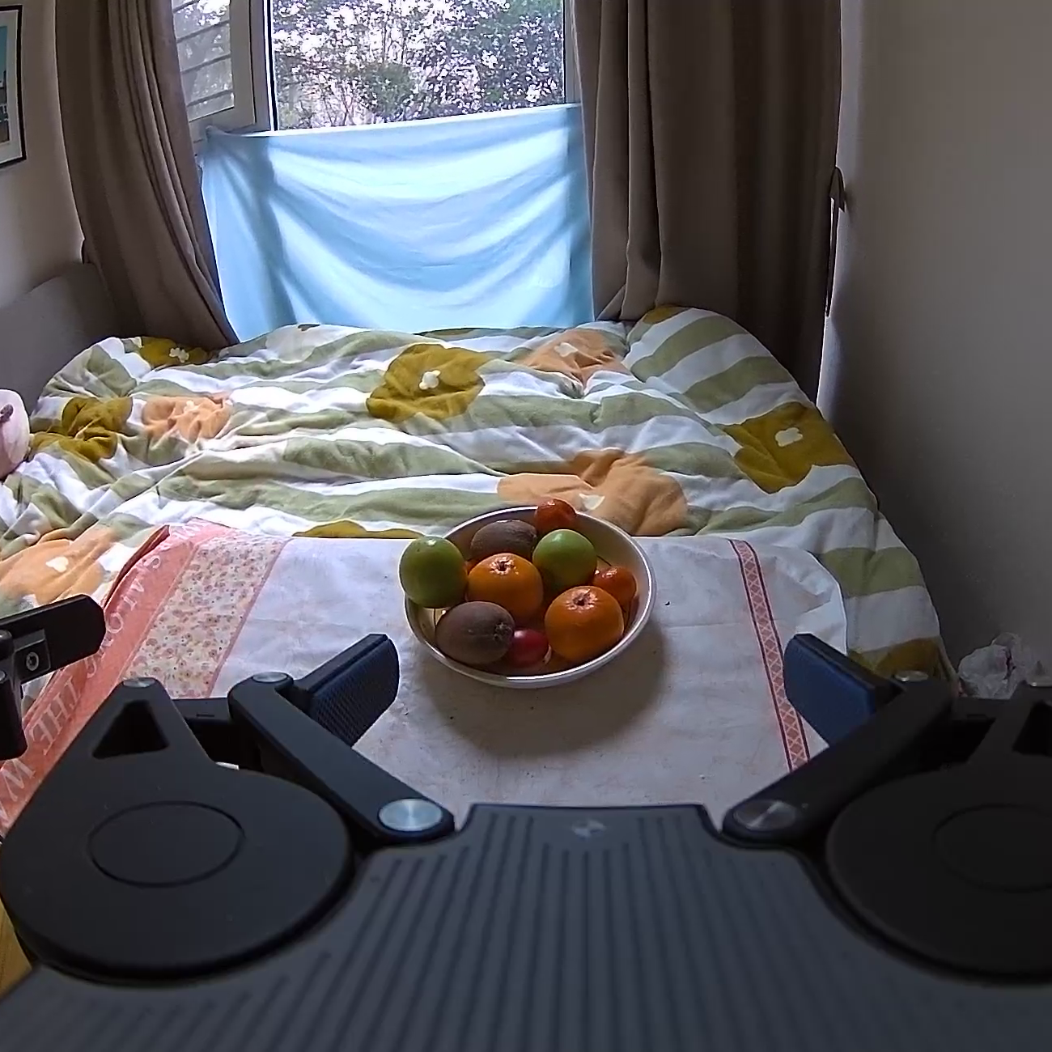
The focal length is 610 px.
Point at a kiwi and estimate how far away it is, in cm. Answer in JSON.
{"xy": [476, 634], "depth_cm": 40.5}
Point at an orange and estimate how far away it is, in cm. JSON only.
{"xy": [583, 622], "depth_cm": 42.4}
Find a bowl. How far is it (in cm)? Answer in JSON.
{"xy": [615, 545], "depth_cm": 52.3}
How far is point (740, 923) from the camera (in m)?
0.042
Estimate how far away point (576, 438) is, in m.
1.016
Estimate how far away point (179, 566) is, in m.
0.531
